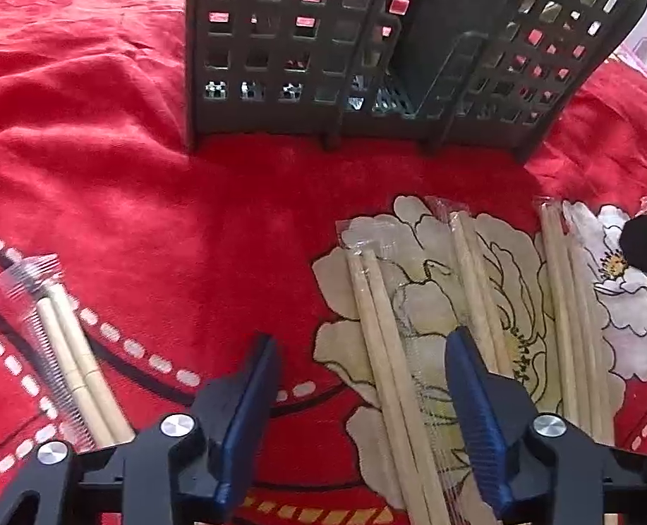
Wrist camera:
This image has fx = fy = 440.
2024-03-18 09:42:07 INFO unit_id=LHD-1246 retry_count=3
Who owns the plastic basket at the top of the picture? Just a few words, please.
Can't tell from the photo.
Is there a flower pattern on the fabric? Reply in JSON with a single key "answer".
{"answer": "yes"}
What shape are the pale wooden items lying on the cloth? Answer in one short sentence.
They are long, thin, straight sticks.
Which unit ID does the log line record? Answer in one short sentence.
The unit ID recorded is LHD-1246.
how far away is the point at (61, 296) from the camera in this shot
11.9 cm
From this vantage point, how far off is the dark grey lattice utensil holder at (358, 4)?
12.5 cm
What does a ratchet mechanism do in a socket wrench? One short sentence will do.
It lets the handle swing back freely while turning the fastener in only one direction.
